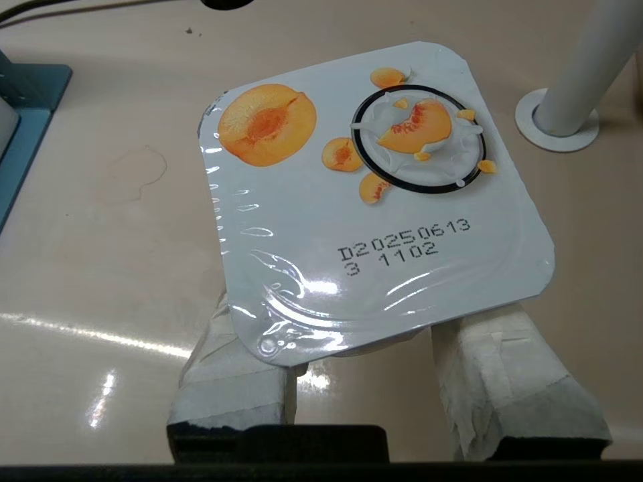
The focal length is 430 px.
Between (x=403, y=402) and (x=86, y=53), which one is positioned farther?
(x=86, y=53)

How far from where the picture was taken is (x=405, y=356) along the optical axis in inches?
9.92

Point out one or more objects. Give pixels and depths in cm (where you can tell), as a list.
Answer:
- white pole (595, 66): 25.8 cm
- cup (374, 201)

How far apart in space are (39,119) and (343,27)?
0.868ft

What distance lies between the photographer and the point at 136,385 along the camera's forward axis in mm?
257

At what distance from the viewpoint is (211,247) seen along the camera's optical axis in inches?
11.54

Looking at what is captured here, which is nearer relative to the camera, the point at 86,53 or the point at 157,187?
the point at 157,187

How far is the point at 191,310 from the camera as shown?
27.5 centimetres

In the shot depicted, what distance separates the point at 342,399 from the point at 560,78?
0.797 ft

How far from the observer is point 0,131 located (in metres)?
0.331

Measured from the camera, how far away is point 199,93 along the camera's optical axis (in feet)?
1.164

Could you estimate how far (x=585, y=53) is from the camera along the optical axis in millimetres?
255

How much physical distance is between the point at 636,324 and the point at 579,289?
3.5cm

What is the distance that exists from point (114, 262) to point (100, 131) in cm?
12.0

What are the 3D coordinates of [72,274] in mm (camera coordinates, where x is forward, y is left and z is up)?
(292, 169, -22)

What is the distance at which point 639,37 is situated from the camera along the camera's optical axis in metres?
0.237

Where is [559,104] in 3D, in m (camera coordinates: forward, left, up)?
(0.287, -0.158, 0.091)

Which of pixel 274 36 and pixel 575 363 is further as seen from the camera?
pixel 274 36
